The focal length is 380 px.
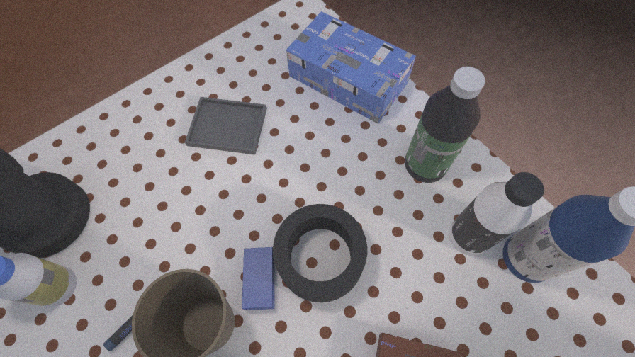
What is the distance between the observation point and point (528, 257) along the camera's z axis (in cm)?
43.1

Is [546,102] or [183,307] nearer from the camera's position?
[183,307]

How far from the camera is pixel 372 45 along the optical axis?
0.56 meters

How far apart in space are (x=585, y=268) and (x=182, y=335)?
49.7cm

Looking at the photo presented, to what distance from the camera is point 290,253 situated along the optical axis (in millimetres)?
489

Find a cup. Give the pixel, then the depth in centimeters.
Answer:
[182,316], 45.6 centimeters

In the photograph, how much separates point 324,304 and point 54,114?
141.2 cm

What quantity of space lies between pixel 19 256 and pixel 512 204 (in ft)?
1.70

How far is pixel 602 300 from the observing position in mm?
462

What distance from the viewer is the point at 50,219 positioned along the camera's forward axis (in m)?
0.48

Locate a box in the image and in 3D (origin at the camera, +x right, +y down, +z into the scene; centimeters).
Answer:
[349,66], at (4.6, -15.9, 54.4)

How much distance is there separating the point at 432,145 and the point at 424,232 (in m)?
0.12

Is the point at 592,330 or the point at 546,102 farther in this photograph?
the point at 546,102

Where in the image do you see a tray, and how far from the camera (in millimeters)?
(227, 125), 575 millimeters

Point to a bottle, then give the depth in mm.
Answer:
[495, 214], 383 mm

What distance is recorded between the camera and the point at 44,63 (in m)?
1.51

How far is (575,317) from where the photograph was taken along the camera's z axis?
455 millimetres

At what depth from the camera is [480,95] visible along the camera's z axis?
4.604 ft

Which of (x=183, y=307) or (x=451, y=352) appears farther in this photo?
(x=183, y=307)

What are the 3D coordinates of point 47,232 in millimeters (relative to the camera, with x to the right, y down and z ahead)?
(-336, 67, 478)

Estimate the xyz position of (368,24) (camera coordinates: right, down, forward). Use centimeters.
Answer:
(20.6, -62.6, 156.2)
